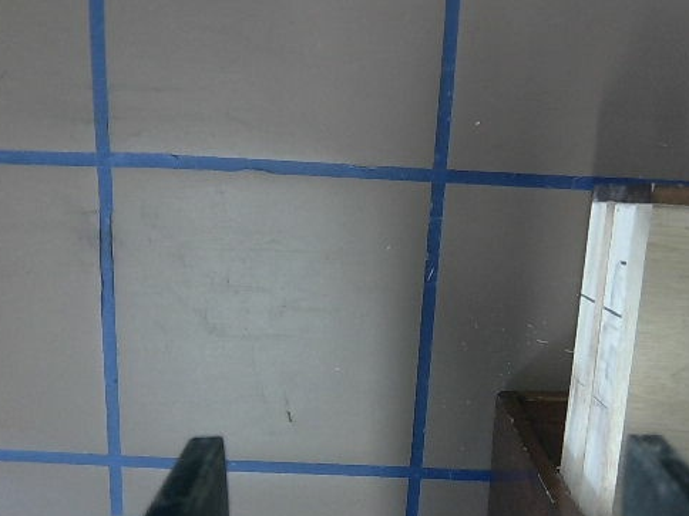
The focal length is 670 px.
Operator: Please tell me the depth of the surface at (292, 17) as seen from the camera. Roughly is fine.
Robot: about 46 centimeters
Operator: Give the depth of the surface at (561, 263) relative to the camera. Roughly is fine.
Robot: about 49 centimeters
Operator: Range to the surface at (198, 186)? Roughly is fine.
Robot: about 49 centimeters
